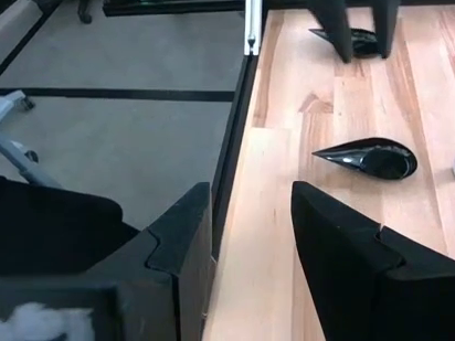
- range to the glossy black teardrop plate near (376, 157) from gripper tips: 26.1 centimeters
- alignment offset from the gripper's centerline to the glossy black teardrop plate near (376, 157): right by 12.8 centimeters; down by 7.7 centimeters
